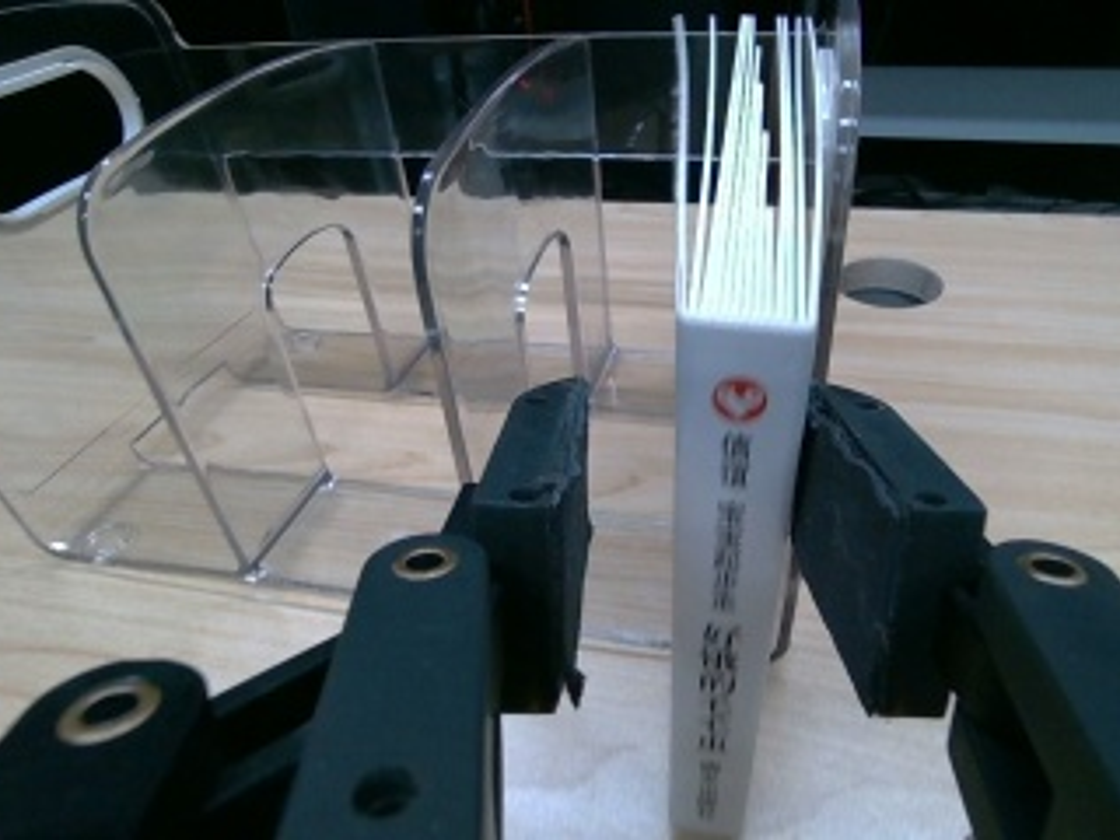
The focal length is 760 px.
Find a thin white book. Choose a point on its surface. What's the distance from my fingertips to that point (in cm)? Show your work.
Where the fingertips would meet: at (692, 464), depth: about 11.2 cm
Thin white book: at (764, 323), depth: about 7.7 cm
Ahead = object depth - fingertip depth = 7.7 - 11.2 = -3.5 cm
Right of the fingertips: about 0.4 cm
Down from the fingertips: about -1.6 cm
Total distance = sqrt(ahead^2 + right^2 + down^2) = sqrt((-3.5)^2 + 0.4^2 + (-1.6)^2) = 3.9 cm
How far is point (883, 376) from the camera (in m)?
0.300
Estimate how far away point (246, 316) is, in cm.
21.8
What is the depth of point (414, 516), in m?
0.252
